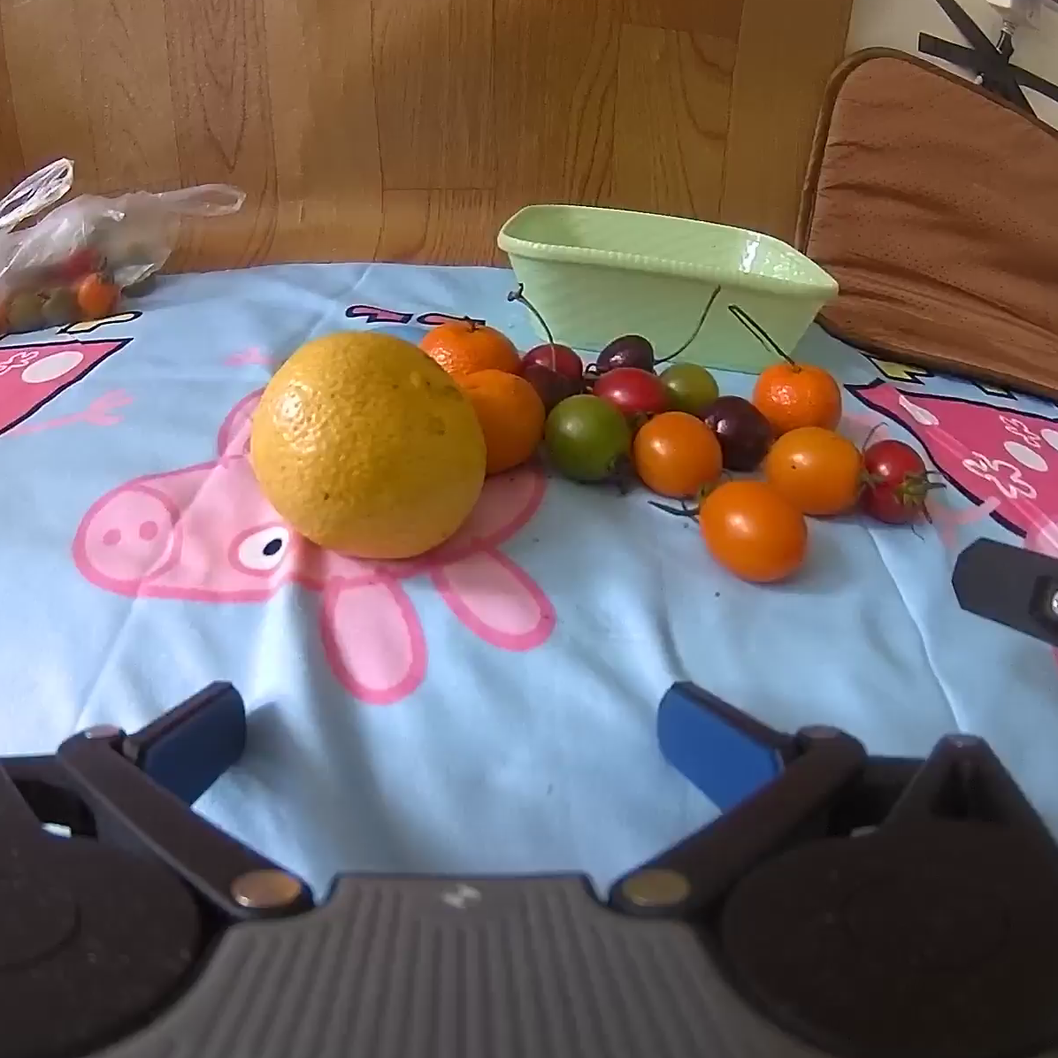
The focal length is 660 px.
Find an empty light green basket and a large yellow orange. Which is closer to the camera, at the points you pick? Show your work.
Empty light green basket: at (666, 294), depth: about 28.4 cm
Large yellow orange: at (370, 444), depth: about 15.8 cm
Compare the depths: 15.8 < 28.4
Answer: large yellow orange
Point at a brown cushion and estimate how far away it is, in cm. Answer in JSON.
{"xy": [967, 223], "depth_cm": 38.2}
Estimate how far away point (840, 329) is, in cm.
37.5
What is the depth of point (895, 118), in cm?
34.9
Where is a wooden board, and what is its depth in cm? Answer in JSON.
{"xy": [410, 81], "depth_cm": 40.4}
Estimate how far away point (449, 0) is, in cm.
35.5
